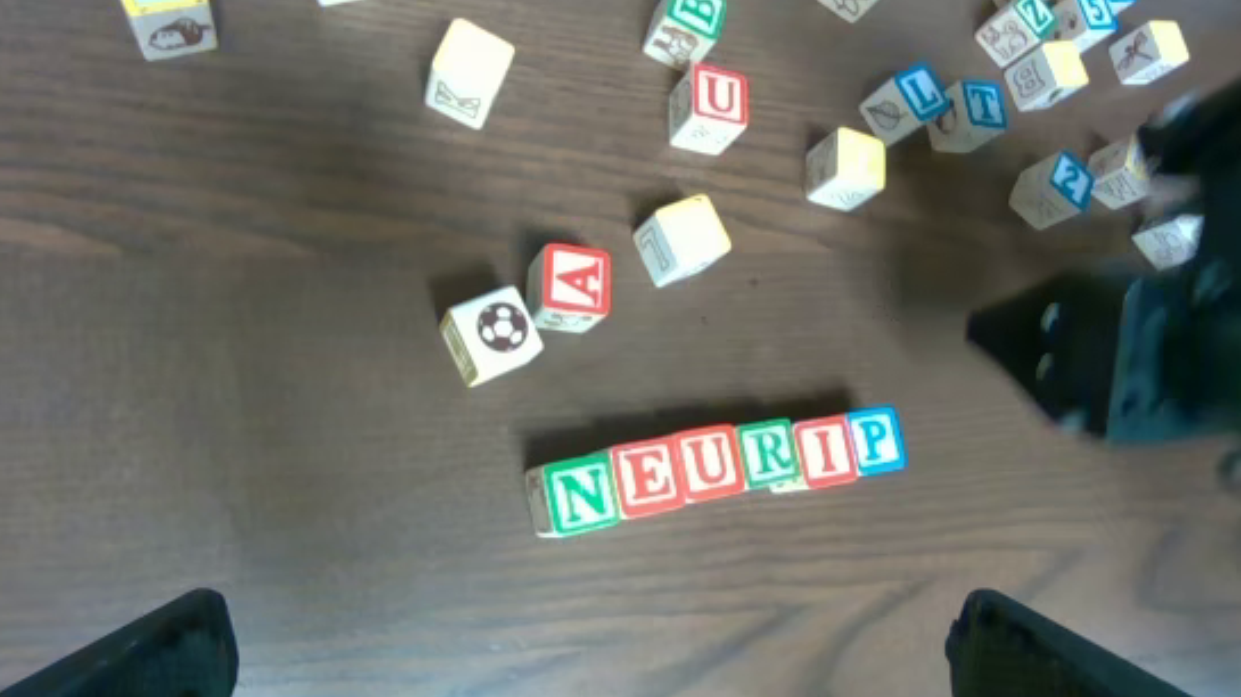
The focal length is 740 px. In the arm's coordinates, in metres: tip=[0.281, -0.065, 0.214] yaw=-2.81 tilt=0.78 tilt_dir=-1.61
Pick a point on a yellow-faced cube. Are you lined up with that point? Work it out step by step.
Yellow-faced cube: at (845, 158)
Going straight down, the gripper lands at: (398, 587)
Offset right in the picture ≈ 0.210 m
Offset up in the picture ≈ 0.216 m
Picture right, in the arm's axes = (cos(yaw), sin(yaw)) = (cos(-2.81), sin(-2.81)) = (-0.946, -0.326)
Picture up, in the arm's axes = (-sin(yaw), cos(yaw)) = (0.326, -0.946)
Move = offset right × picture right + offset up × picture up = 0.210 × (-0.946, -0.326) + 0.216 × (0.326, -0.946) = (-0.128, -0.273) m
Target = tip + move = (0.281, -0.065) + (-0.128, -0.273) = (0.153, -0.338) m
Distance to move = √((-0.128)² + (-0.273)²) = 0.302 m
Lined up (within 0.02 m)? 0.302 ≥ 0.02, so no
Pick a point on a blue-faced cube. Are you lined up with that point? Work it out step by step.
Blue-faced cube: at (962, 130)
Going straight down, the gripper lands at: (398, 587)
Offset right in the picture ≈ 0.299 m
Offset up in the picture ≈ 0.255 m
Picture right, in the arm's axes = (cos(yaw), sin(yaw)) = (cos(-2.81), sin(-2.81)) = (-0.946, -0.326)
Picture up, in the arm's axes = (-sin(yaw), cos(yaw)) = (0.326, -0.946)
Move = offset right × picture right + offset up × picture up = 0.299 × (-0.946, -0.326) + 0.255 × (0.326, -0.946) = (-0.200, -0.339) m
Target = tip + move = (0.281, -0.065) + (-0.200, -0.339) = (0.081, -0.404) m
Distance to move = √((-0.200)² + (-0.339)²) = 0.394 m
Lined up (within 0.02 m)? 0.394 ≥ 0.02, so no
